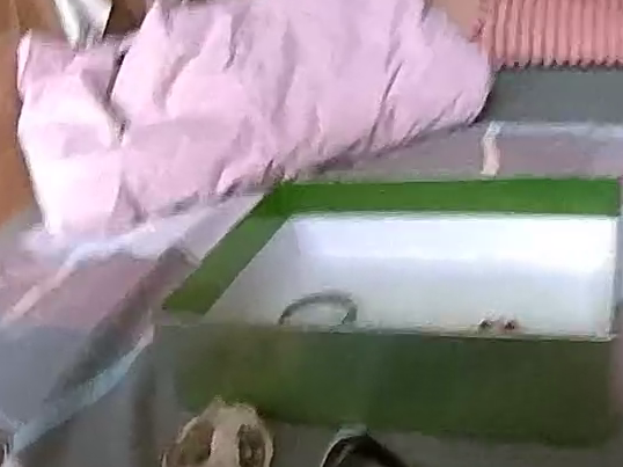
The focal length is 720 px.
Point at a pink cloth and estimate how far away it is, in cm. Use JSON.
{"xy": [232, 93], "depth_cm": 71.2}
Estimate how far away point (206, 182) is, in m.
0.703
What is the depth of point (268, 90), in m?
0.716
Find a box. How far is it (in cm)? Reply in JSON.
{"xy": [424, 260], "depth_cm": 55.9}
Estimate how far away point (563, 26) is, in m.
0.981
